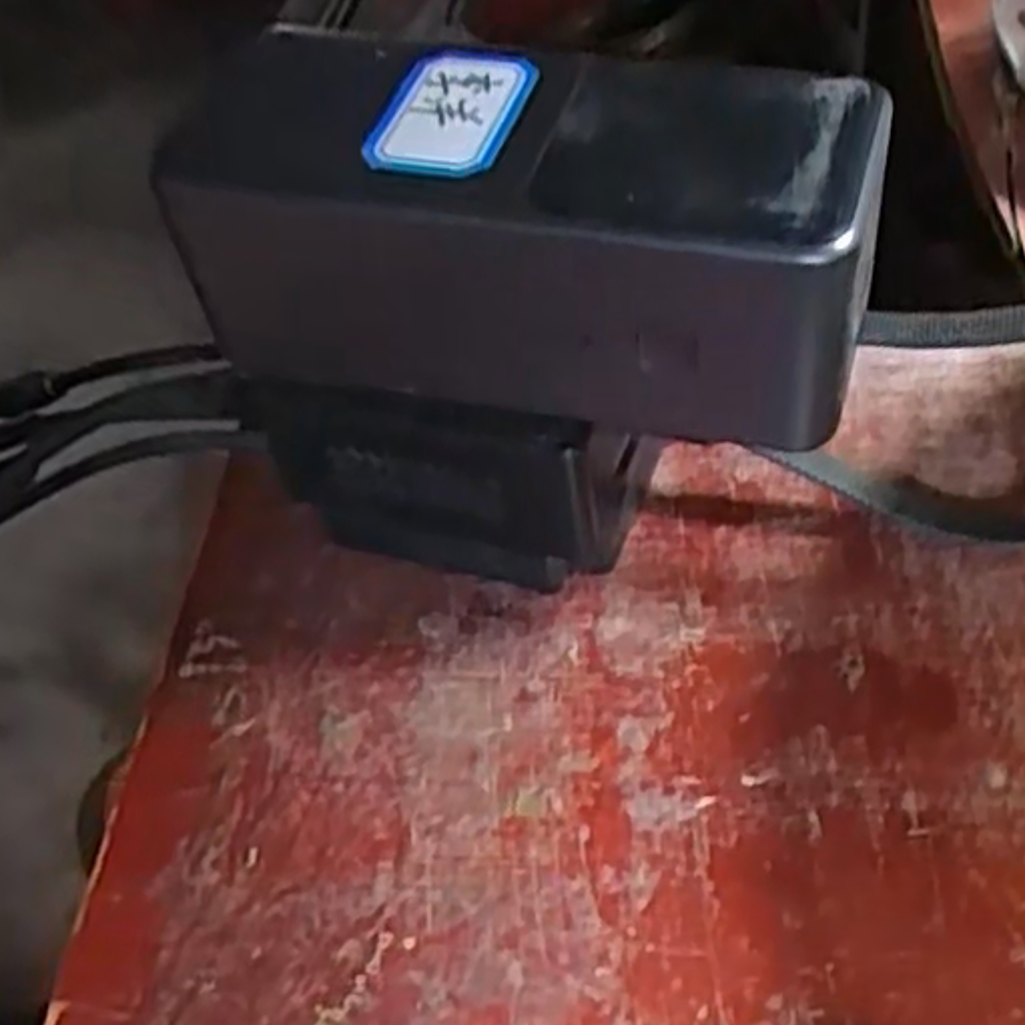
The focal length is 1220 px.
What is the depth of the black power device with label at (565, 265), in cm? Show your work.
Edges: (154, 187), (875, 261)
Physical size ≈ 14.1 cm
Size in pixels = √((875 − 154)² + (261 − 187)²) = 725 px
Depth = focal length × physical size / size in pixels = 1220 × 14.1 / 725 = 23.7 cm
